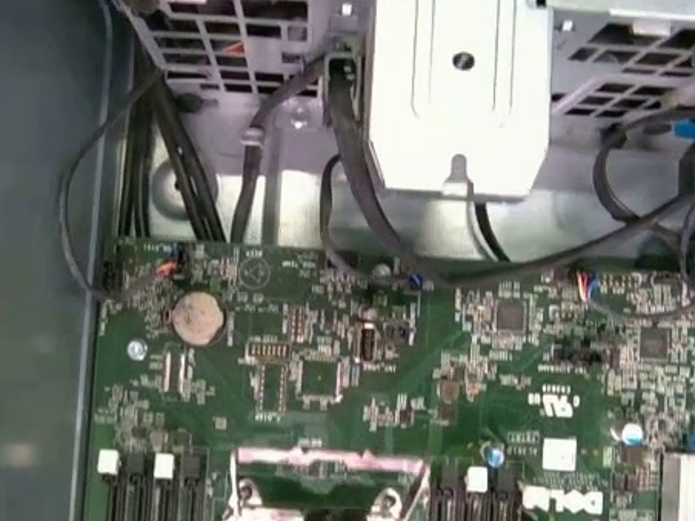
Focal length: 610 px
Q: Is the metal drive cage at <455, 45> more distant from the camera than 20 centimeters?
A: No
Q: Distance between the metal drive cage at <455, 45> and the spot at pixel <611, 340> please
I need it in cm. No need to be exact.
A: Approximately 14 centimeters
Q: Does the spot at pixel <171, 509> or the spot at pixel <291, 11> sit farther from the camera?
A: The spot at pixel <171, 509>
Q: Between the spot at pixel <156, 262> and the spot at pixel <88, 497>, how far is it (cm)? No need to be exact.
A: Approximately 10 centimeters
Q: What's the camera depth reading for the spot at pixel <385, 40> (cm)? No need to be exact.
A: Approximately 17 centimeters
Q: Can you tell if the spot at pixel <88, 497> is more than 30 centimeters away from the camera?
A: No
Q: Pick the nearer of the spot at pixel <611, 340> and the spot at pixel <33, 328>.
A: The spot at pixel <33, 328>
